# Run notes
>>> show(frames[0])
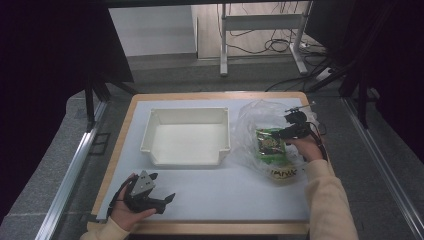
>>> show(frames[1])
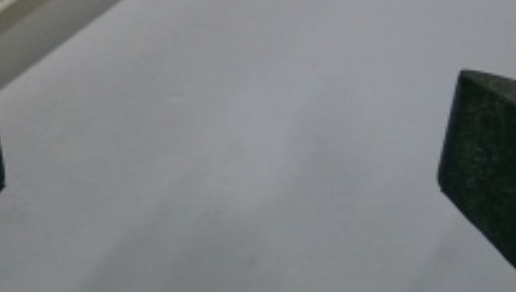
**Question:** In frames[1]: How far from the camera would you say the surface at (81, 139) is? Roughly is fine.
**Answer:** approx. 6 in

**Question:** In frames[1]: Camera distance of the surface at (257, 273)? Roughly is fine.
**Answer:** approx. 5 in

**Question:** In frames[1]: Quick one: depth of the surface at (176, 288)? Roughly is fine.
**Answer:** approx. 5 in

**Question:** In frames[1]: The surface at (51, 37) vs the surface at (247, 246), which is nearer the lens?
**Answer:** the surface at (247, 246)

